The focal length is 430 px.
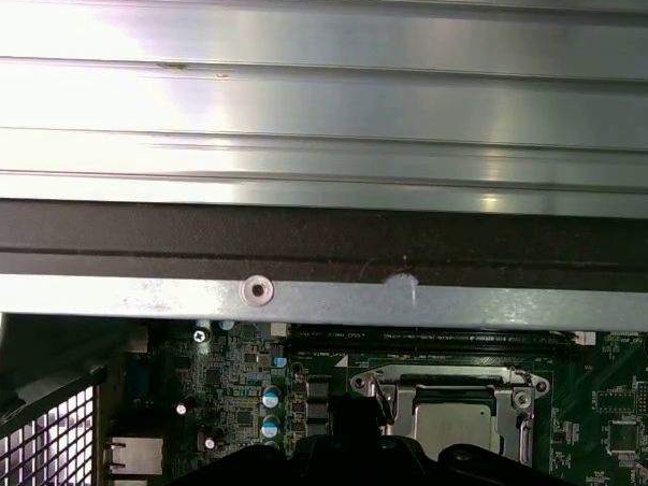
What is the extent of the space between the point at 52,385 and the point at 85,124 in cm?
16.0

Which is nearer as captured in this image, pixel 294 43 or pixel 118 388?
pixel 118 388

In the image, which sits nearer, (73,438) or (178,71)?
(73,438)

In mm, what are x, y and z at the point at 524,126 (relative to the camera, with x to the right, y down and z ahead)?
(112, -65, 235)

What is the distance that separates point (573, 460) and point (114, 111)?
0.308 metres

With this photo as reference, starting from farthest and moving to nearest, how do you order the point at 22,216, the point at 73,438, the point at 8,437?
the point at 73,438 > the point at 8,437 > the point at 22,216

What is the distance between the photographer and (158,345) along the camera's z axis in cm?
21.5

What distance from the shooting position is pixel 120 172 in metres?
0.236

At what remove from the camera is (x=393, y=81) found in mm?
235

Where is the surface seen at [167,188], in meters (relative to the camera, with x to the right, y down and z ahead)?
(-0.088, -0.030, 0.237)

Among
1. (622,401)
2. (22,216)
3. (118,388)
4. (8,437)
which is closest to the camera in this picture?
(22,216)

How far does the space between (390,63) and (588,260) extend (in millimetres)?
195

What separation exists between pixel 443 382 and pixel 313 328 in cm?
7.2

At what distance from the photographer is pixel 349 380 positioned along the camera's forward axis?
0.216 meters

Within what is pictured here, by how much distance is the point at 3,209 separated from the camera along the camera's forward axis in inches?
2.62

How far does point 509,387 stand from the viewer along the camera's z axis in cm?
21.2

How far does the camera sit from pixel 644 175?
0.757 ft

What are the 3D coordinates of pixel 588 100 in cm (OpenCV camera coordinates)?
(14.6, -7.9, 23.3)

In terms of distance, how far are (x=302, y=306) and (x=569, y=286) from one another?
0.044 metres

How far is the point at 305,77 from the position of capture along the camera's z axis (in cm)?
23.4

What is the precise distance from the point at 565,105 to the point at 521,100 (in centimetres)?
2.5

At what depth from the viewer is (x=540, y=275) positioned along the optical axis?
2.69 inches

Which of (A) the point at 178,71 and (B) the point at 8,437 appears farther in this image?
(A) the point at 178,71
